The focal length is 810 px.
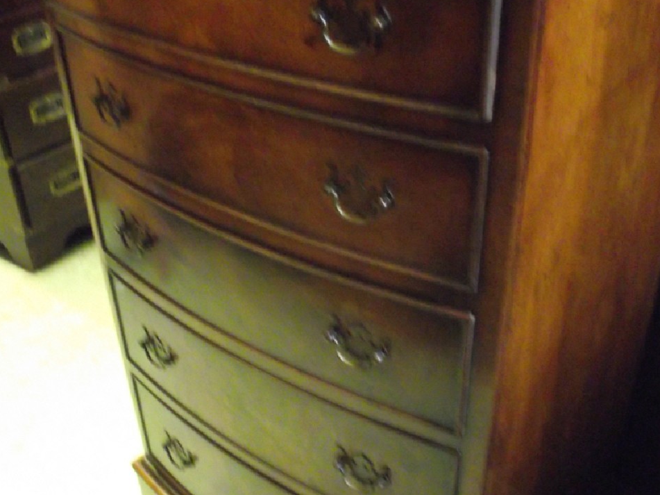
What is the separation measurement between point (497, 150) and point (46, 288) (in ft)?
5.86

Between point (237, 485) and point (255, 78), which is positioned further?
point (237, 485)

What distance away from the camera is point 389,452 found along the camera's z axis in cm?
84

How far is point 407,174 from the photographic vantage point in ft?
2.18

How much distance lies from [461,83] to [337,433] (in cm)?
43

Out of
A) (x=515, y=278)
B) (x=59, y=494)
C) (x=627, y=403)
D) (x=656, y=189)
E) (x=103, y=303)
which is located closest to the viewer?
(x=515, y=278)

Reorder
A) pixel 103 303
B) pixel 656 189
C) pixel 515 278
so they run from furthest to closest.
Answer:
pixel 103 303 > pixel 656 189 > pixel 515 278

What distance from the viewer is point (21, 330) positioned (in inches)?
78.3

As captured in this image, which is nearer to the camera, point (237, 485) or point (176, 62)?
point (176, 62)

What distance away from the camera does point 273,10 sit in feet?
2.20

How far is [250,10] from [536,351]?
0.42 m

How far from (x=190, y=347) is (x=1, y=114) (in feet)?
4.08

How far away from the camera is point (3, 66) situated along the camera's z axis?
1939mm

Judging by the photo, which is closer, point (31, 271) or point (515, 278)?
point (515, 278)

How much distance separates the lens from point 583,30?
0.63m

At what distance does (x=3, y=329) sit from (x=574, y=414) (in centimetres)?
149

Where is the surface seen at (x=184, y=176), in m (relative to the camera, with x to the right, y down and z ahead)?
(-0.15, -0.07, 0.85)

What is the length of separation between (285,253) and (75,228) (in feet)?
5.39

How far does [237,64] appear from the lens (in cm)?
72

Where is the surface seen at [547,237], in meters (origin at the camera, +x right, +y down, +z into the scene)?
(0.19, -0.01, 0.72)

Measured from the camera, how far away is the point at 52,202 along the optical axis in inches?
85.9

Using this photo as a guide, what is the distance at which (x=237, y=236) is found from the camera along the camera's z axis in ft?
2.70

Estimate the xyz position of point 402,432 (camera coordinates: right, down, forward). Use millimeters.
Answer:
(73, 186, 810)
